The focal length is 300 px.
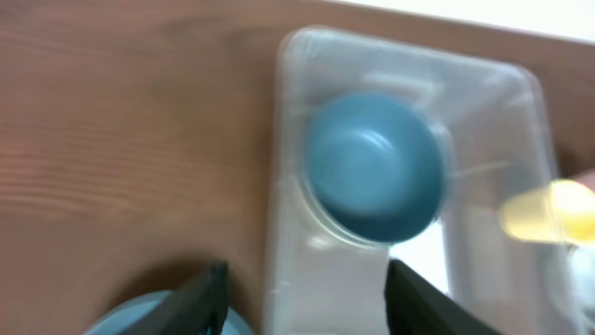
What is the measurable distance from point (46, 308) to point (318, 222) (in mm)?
293

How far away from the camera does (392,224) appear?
32.9 cm

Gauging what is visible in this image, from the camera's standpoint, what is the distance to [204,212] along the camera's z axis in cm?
35.1

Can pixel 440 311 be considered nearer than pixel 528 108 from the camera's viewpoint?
Yes

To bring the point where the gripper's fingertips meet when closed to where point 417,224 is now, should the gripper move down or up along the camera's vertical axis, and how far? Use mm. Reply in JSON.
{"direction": "down", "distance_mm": 24}

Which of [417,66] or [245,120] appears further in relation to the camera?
[245,120]

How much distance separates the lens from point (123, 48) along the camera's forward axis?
388 millimetres

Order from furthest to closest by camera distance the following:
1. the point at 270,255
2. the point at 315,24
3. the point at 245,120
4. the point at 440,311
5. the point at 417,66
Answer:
the point at 315,24 > the point at 245,120 > the point at 270,255 > the point at 417,66 > the point at 440,311

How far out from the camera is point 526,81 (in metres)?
0.332

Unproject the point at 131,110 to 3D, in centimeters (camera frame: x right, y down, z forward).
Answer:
(-20.5, -7.1, 36.8)

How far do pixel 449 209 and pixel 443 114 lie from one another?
132mm

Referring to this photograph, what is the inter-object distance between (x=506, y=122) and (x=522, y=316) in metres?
0.260

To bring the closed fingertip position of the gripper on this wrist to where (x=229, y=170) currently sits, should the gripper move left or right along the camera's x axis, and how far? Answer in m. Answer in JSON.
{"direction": "left", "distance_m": 0.085}

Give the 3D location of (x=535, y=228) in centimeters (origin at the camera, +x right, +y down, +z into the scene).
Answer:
(29.7, 7.6, 37.6)

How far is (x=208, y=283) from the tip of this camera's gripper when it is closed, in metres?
0.027

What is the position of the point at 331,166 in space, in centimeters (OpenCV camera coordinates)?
(3.9, -0.2, 36.5)

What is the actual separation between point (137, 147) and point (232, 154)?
0.112m

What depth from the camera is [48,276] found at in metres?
0.302

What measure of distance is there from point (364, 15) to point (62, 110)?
0.448 meters

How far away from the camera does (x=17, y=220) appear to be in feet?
1.018

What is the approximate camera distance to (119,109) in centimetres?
36.5

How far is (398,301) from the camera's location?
0.223 feet

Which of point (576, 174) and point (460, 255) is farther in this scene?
point (576, 174)

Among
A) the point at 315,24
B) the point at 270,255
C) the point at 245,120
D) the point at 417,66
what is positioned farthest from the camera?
the point at 315,24

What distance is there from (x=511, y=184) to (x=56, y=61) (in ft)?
2.008

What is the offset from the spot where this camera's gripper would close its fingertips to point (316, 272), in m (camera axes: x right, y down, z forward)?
(0.021, 0.090, 0.262)

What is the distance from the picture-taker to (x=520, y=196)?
15.89 inches
